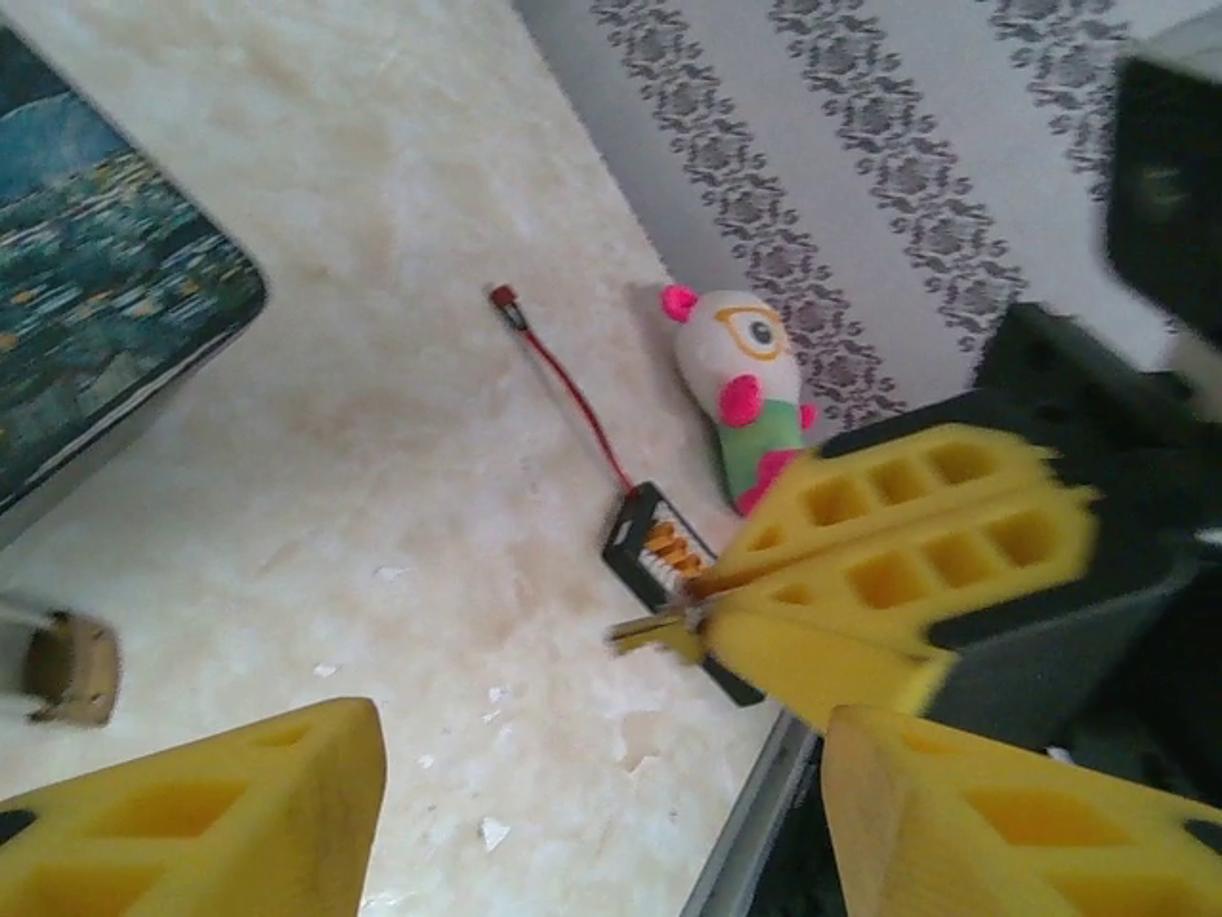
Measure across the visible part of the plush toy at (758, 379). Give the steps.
Real size ~ 8.3 cm
Edge pixels: (699, 403), (797, 364)
Size in the image = sqrt((797 - 699)**2 + (403 - 364)**2) = 105 px
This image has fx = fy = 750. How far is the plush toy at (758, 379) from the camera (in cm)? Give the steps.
Distance = focal length * real size / size in the image = 750 * 8.3 / 105 = 59.3 cm
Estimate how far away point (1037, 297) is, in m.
0.615
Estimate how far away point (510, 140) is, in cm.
56.7
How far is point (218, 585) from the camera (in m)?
0.267
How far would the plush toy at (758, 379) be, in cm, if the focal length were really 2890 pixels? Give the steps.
Distance = focal length * real size / size in the image = 2890 * 8.3 / 105 = 228.4 cm
